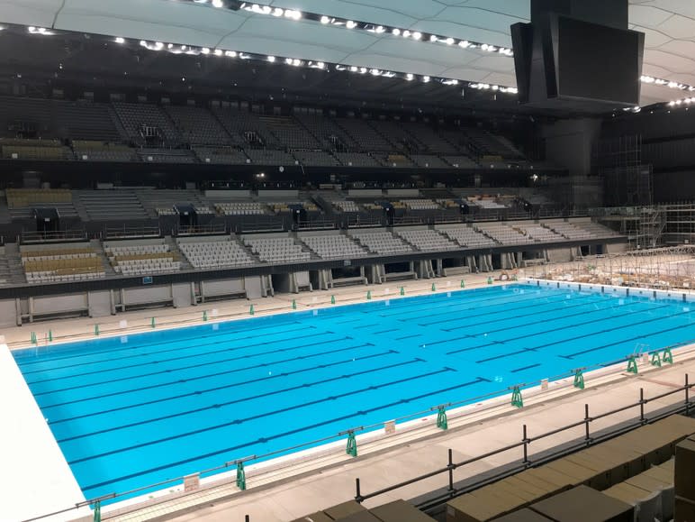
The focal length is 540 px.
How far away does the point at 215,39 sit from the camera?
17.5m

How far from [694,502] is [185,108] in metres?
30.4

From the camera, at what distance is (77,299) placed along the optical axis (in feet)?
62.6

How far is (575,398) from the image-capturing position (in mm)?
8734

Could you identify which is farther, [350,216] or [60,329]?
[350,216]

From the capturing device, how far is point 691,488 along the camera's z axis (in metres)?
3.05

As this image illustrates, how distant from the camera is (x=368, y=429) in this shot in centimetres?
842

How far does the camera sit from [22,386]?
10.4 m

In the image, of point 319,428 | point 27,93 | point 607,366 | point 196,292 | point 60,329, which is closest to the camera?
point 319,428

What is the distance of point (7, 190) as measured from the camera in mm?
22285

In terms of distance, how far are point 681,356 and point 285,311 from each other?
12.0 meters

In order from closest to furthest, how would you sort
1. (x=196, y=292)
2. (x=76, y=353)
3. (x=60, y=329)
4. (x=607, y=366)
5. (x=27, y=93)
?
(x=607, y=366) → (x=76, y=353) → (x=60, y=329) → (x=196, y=292) → (x=27, y=93)

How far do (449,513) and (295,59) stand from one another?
63.6 feet

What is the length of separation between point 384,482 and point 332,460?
104 centimetres

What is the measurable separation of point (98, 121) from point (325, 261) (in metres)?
13.3

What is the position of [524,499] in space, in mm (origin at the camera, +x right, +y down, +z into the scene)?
(1167, 1574, 3556)

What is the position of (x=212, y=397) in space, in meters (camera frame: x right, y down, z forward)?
(-2.61, 2.64, 10.43)

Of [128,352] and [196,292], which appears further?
[196,292]

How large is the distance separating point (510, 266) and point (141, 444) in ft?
80.8

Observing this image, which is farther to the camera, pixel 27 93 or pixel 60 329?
pixel 27 93

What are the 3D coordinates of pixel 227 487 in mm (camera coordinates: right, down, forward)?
(-1382, 2598, 6182)

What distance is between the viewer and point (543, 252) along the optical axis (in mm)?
30813

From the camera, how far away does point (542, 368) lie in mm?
11525
